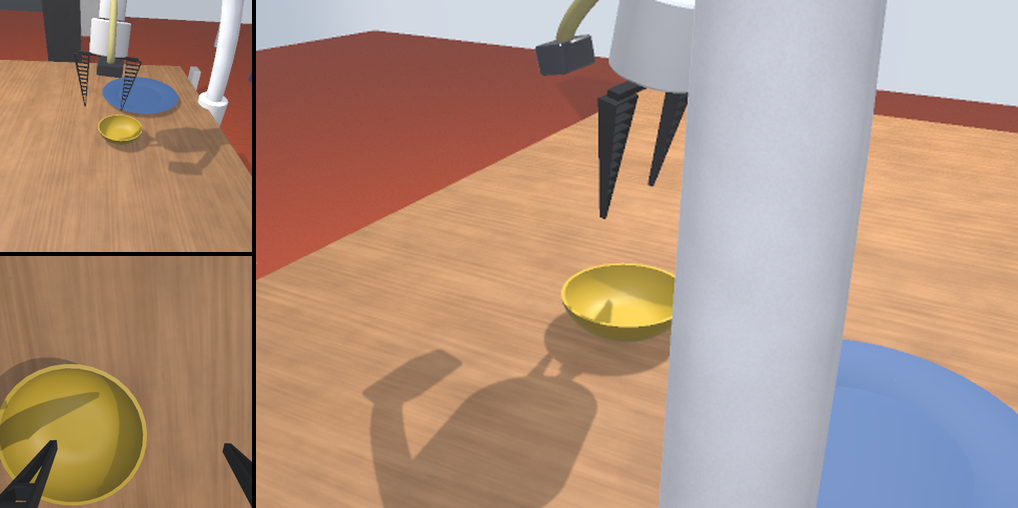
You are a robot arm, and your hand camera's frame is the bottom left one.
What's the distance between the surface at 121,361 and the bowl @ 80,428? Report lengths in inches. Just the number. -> 2.6
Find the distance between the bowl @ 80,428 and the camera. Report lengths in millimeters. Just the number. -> 205
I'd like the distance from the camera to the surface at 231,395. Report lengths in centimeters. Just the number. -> 21.4
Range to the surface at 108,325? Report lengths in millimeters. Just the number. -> 195
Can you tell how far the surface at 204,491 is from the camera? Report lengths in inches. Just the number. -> 9.0
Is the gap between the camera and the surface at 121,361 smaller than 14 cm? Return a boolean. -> False
